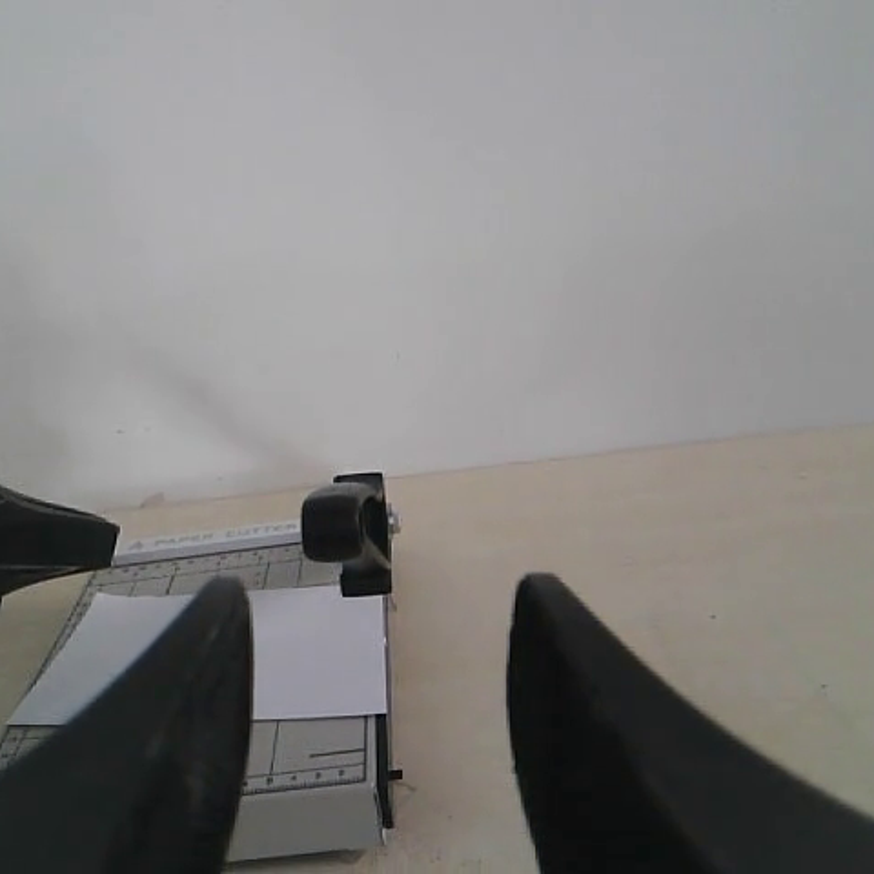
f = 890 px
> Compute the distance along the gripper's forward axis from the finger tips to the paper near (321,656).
277 mm along the approach axis.
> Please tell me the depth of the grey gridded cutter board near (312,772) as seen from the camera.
Approximately 378 mm.
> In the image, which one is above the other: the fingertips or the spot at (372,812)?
The fingertips appear above the spot at (372,812) in the image.
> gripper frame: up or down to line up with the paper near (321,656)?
Go down.
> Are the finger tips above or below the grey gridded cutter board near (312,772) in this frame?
In the frame, the finger tips are above the grey gridded cutter board near (312,772).
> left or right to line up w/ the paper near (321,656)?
Left, judging by the image.
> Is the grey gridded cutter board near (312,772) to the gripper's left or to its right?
Left!
